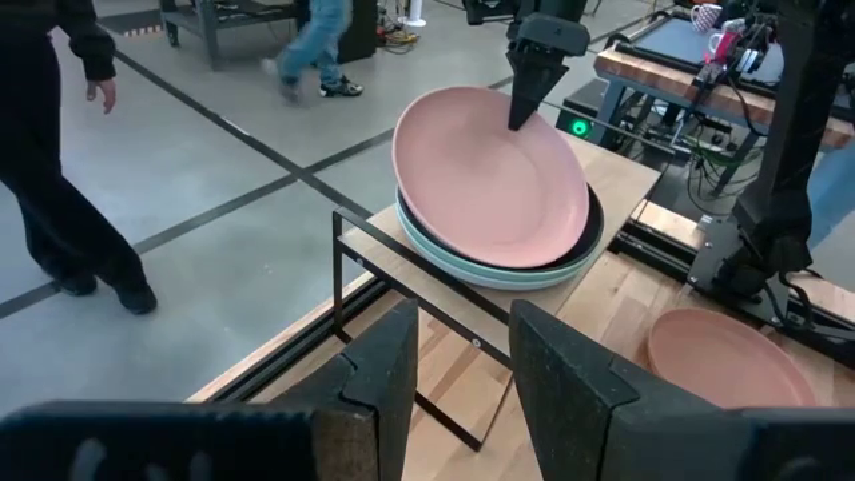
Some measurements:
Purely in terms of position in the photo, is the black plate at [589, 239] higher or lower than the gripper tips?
higher
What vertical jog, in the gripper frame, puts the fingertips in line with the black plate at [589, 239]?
7.6 cm down
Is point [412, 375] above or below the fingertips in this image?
below
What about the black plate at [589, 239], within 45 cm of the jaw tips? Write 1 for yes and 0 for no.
1
